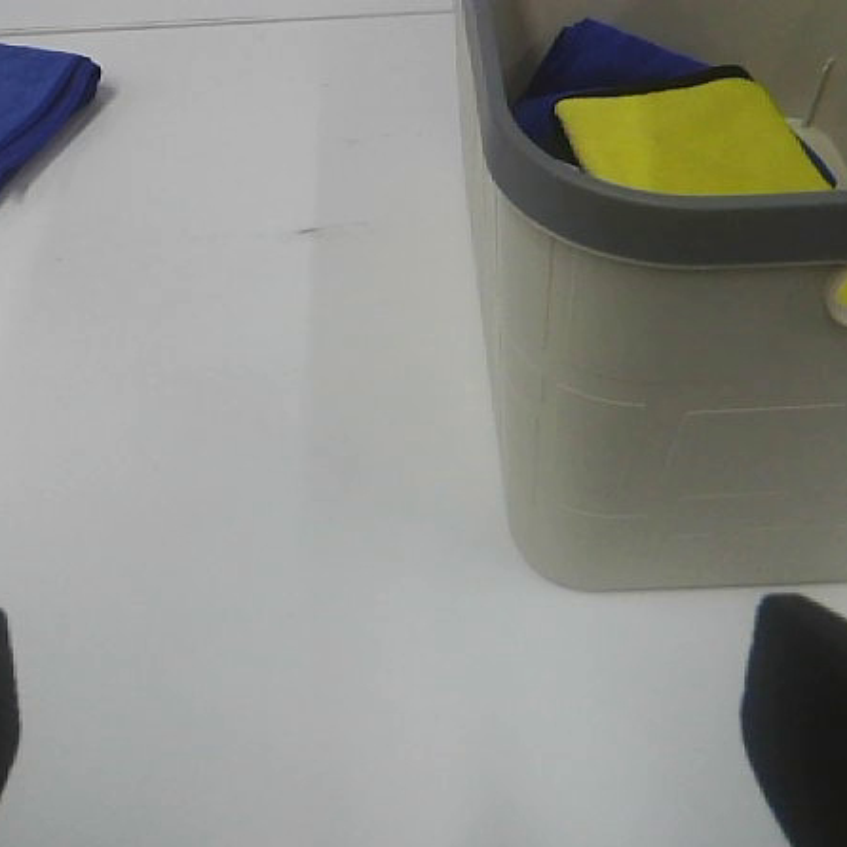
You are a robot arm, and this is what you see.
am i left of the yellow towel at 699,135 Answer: Yes
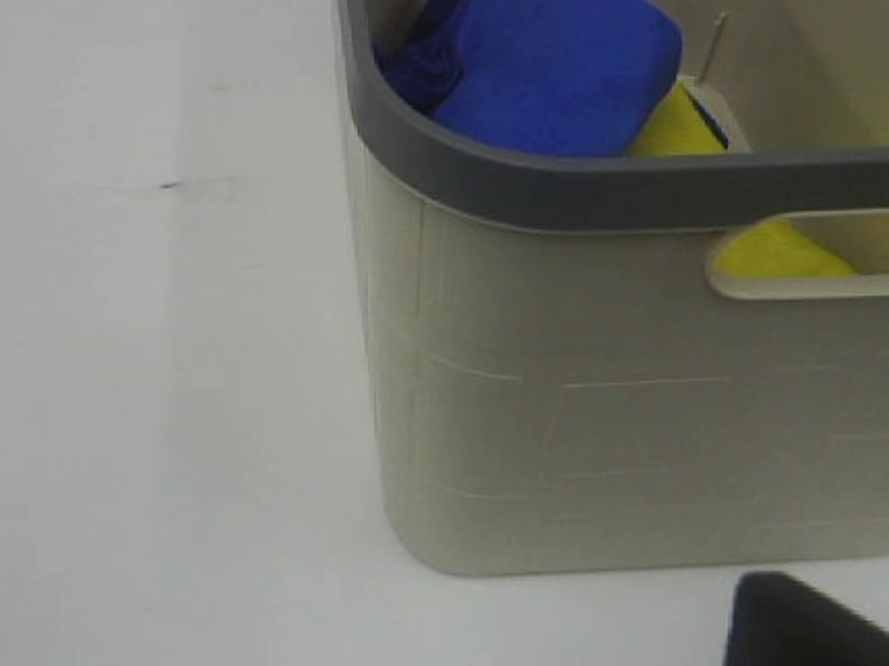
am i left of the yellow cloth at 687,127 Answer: Yes
